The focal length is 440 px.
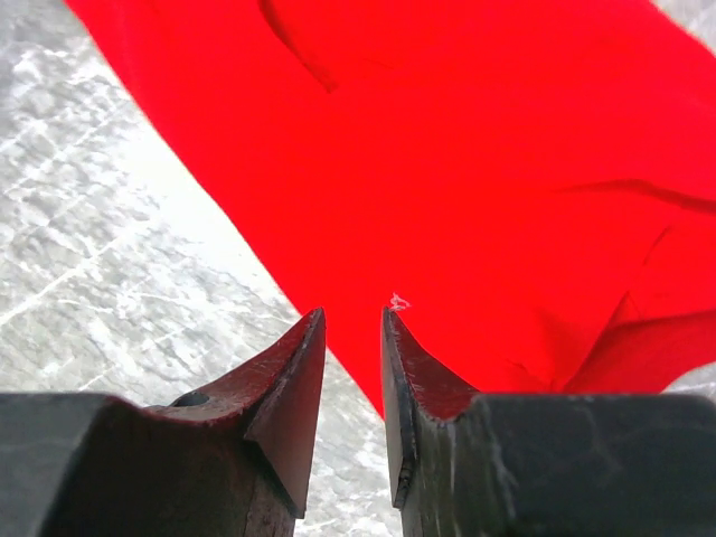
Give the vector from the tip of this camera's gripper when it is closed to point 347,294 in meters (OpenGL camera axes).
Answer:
(-0.006, 0.001, -0.115)

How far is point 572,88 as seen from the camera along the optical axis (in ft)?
0.733

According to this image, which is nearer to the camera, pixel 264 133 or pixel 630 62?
pixel 630 62

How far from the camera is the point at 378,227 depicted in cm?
25.4

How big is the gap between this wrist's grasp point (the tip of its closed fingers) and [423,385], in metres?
0.066

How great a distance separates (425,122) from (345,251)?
0.279 ft

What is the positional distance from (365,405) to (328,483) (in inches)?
2.42

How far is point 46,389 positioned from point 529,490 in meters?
0.402

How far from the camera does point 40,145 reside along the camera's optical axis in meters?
0.310

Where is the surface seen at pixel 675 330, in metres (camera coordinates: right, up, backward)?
(0.163, -0.034, -0.230)

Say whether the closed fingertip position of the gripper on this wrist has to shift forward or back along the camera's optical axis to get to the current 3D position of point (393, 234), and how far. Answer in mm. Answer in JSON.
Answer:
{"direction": "forward", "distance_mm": 103}

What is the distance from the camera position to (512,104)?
23.0cm

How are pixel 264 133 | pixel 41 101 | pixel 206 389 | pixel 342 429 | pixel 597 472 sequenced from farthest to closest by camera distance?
pixel 41 101 > pixel 342 429 > pixel 264 133 > pixel 206 389 > pixel 597 472

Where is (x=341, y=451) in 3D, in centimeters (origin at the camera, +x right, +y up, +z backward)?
(-1.6, -12.0, -28.4)

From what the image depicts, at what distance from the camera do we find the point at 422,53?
0.238 meters

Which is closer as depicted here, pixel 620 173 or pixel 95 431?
pixel 95 431

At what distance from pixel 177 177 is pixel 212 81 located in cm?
6.7

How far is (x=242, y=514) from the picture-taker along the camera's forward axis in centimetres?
6.7

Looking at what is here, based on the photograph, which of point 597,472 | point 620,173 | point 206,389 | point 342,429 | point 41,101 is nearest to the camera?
point 597,472

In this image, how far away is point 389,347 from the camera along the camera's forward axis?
112 millimetres

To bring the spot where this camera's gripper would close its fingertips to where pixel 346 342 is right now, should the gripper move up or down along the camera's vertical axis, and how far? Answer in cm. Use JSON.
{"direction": "down", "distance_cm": 2.8}

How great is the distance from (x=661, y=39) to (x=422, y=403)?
0.768 ft

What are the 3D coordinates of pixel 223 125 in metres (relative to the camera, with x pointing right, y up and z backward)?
(-0.087, 0.085, -0.265)

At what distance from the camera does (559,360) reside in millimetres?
235

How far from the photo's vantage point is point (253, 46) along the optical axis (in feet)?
0.858

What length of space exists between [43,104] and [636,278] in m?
0.393
